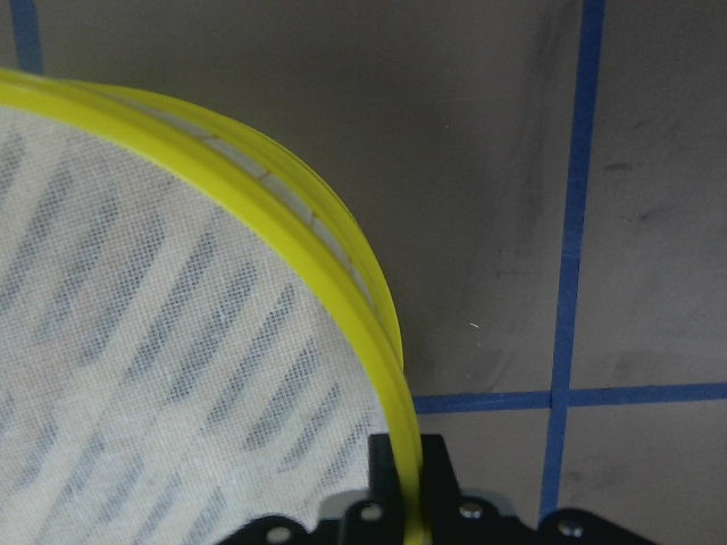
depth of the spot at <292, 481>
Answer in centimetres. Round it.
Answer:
Roughly 17 centimetres
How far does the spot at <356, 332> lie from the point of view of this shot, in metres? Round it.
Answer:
Roughly 0.12 metres
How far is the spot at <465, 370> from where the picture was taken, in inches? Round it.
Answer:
Roughly 11 inches
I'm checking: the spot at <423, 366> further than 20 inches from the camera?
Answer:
No
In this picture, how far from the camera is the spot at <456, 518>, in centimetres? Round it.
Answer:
Roughly 11 centimetres
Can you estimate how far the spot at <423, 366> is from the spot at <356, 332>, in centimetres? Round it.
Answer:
Roughly 15 centimetres
